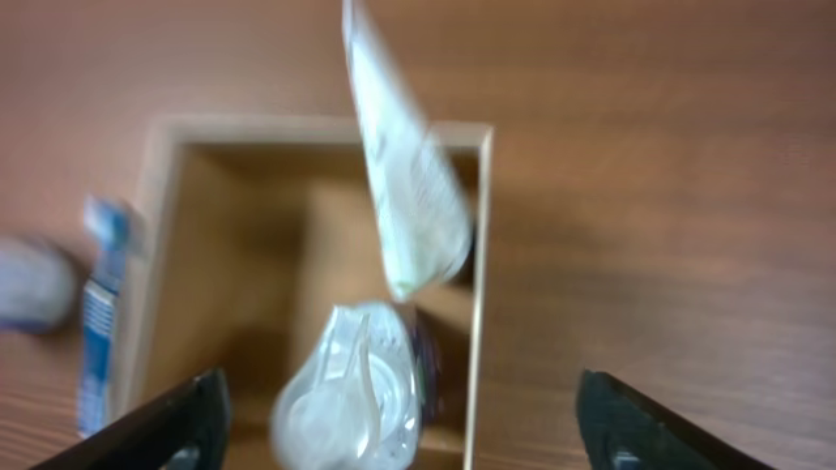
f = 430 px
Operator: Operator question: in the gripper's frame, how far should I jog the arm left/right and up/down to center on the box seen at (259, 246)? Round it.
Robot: Go 12 centimeters to the left and 7 centimeters down.
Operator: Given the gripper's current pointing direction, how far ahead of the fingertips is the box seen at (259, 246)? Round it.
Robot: 21 centimeters ahead.
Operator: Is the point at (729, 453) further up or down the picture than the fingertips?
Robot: The point at (729, 453) is further down in the picture.
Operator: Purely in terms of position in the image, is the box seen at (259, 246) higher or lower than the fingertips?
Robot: The box seen at (259, 246) is higher in the image.
